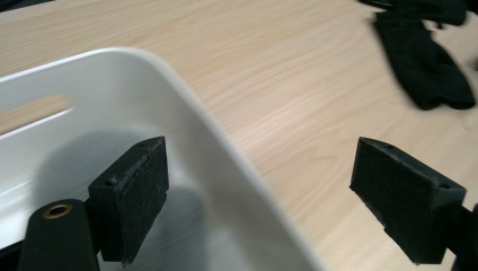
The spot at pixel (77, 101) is 6.0 cm above the tabletop.
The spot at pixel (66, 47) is 0.0 cm above the tabletop.
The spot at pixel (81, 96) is 6.5 cm above the tabletop.
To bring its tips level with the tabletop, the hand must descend 12.3 cm.
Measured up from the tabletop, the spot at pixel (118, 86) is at 6.4 cm.
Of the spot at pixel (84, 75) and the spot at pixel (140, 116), the spot at pixel (84, 75) is higher.
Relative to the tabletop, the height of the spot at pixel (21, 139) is 4.5 cm.
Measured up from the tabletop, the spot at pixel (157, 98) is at 5.5 cm.
